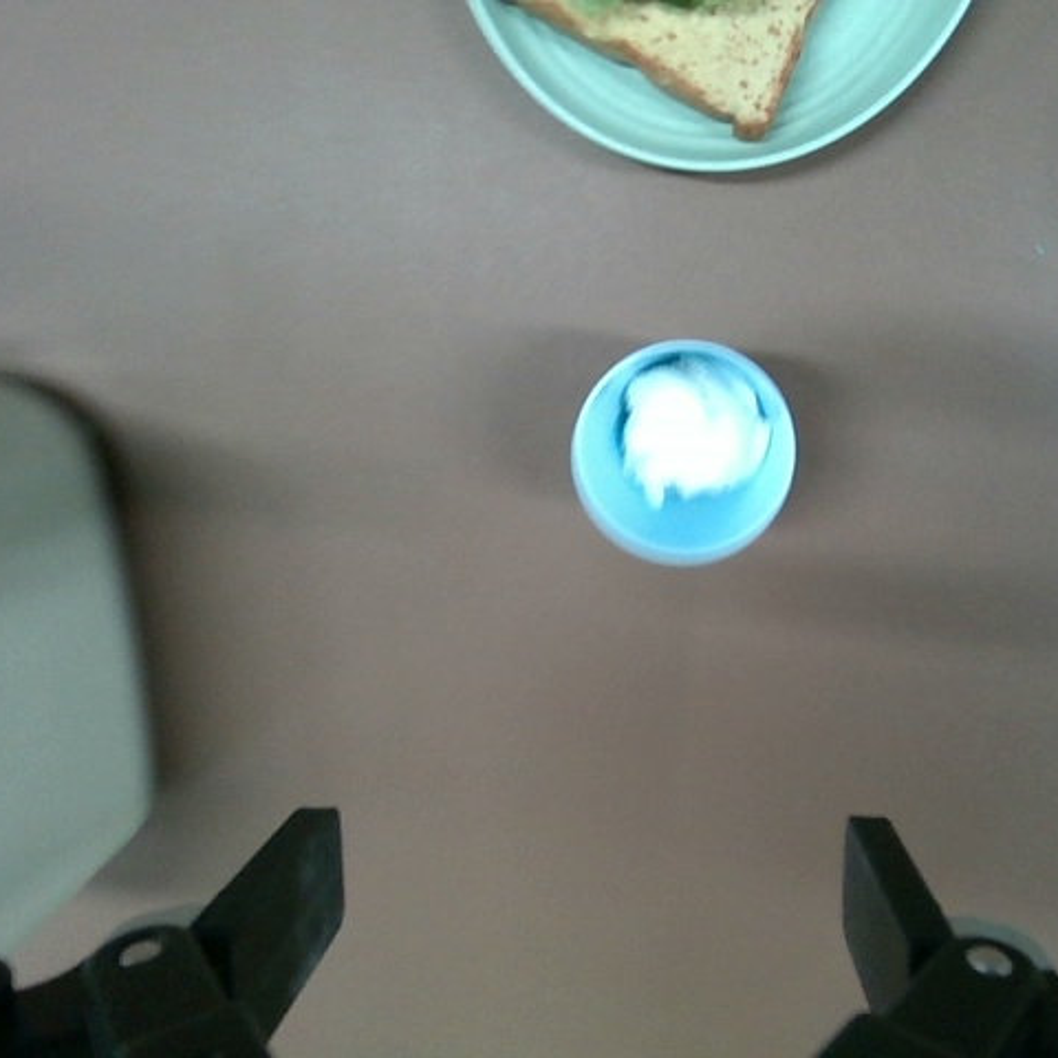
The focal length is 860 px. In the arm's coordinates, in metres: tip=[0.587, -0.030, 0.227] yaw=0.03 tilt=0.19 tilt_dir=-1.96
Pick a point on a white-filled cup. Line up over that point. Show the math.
White-filled cup: pixel (682, 450)
Spot straight below the gripper: (665, 540)
Offset right in the image ≈ 0.009 m
Offset up in the image ≈ 0.049 m
Image right, in the arm's axes = (cos(yaw), sin(yaw)) = (cos(0.03), sin(0.03)) = (1.000, 0.030)
Image up, in the arm's axes = (-sin(yaw), cos(yaw)) = (-0.030, 1.000)
Move = offset right × image right + offset up × image up = 0.009 × (1.000, 0.030) + 0.049 × (-0.030, 1.000) = (0.008, 0.049) m
Goal = tip + move = (0.587, -0.030) + (0.008, 0.049) = (0.595, 0.019) m
Distance to move = √(0.008² + 0.049²) = 0.050 m
Lined up before the move (within 0.02 m)? 0.050 ≥ 0.02, so no
